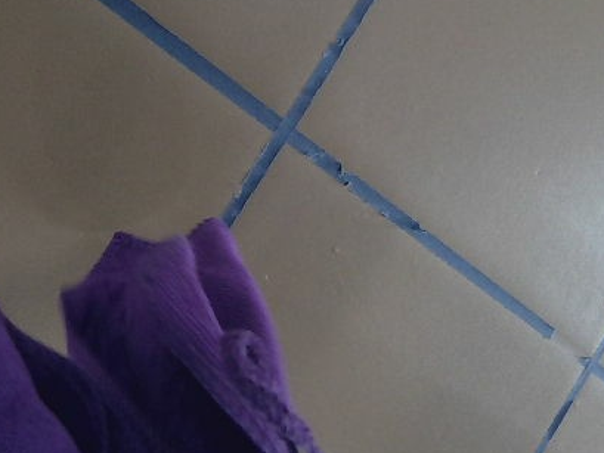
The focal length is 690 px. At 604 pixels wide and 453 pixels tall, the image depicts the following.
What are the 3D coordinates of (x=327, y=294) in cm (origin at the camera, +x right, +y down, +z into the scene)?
(1.6, 4.4, 45.2)

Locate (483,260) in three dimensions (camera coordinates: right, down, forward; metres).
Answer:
(0.134, 0.025, 0.520)

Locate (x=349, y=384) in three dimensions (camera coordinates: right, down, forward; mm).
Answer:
(32, 109, 486)

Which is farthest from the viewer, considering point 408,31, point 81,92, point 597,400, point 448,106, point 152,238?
point 597,400

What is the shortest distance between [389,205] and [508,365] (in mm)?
202

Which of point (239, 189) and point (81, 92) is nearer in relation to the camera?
point (81, 92)

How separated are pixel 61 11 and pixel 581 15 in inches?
14.42

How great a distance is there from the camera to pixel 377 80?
42.1 centimetres

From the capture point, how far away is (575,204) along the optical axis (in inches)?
21.87

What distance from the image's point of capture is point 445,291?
0.508 meters

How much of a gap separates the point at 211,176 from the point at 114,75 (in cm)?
7.9

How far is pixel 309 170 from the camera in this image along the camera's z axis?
415mm

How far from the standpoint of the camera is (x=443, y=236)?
1.610 feet

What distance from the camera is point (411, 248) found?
478 millimetres

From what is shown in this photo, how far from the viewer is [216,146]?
1.240ft

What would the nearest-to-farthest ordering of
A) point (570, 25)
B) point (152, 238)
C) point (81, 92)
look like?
point (81, 92), point (152, 238), point (570, 25)

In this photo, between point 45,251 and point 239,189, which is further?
point 239,189

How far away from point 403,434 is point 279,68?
11.80 inches

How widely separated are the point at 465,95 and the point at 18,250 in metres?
0.297

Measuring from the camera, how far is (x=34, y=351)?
0.201 metres

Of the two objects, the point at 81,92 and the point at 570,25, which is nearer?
the point at 81,92

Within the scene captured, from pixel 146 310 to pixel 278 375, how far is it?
0.143 feet

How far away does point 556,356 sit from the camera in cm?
60.2
